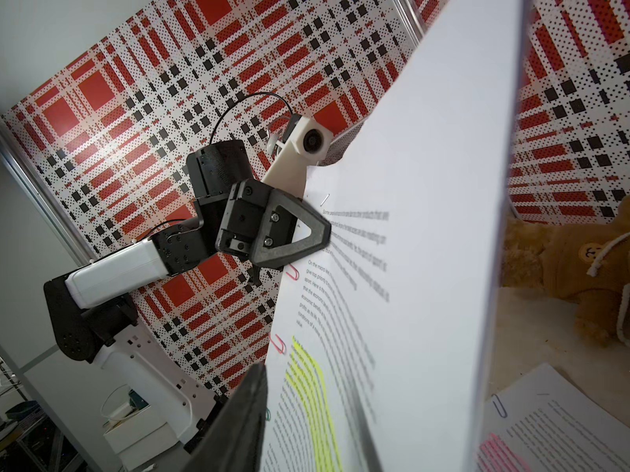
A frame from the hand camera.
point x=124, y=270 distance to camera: 36 cm
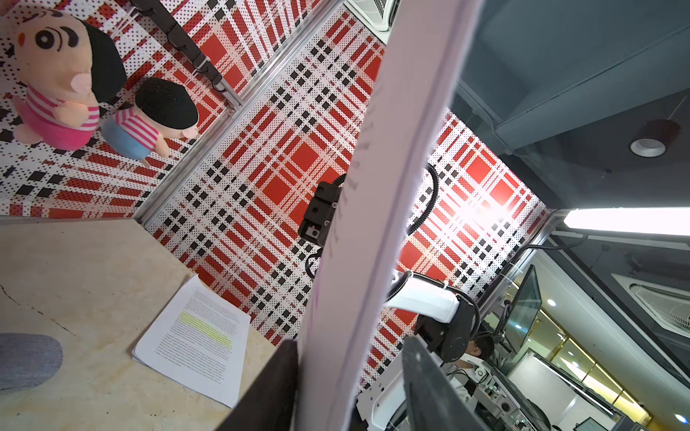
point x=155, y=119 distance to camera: 49 cm
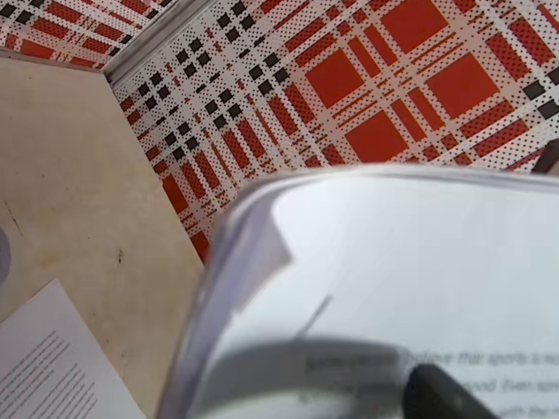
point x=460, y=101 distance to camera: 76 cm
